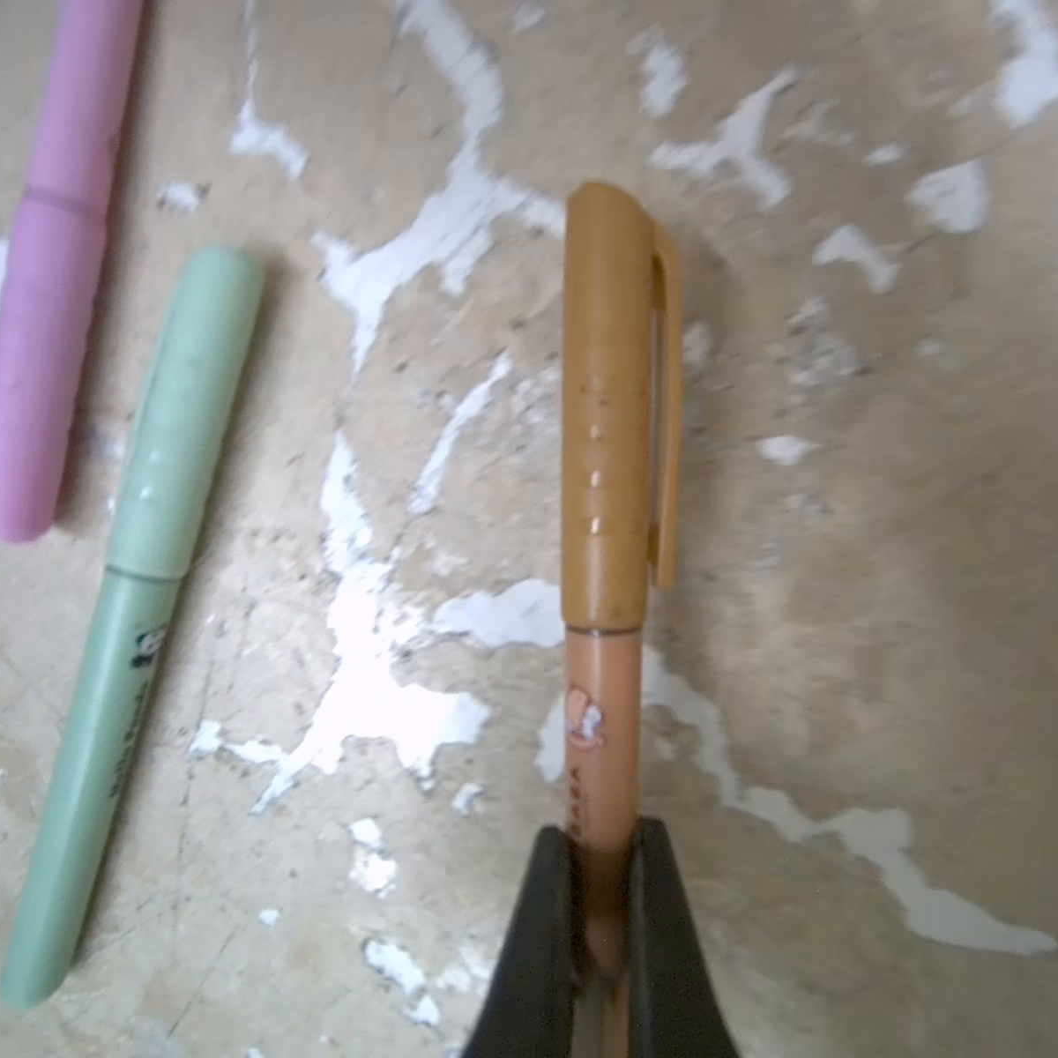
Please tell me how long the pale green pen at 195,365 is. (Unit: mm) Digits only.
137
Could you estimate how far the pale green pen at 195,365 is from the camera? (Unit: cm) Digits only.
10.7
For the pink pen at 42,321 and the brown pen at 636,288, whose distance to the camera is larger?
pink pen
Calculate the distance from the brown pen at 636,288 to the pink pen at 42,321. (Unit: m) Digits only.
0.108
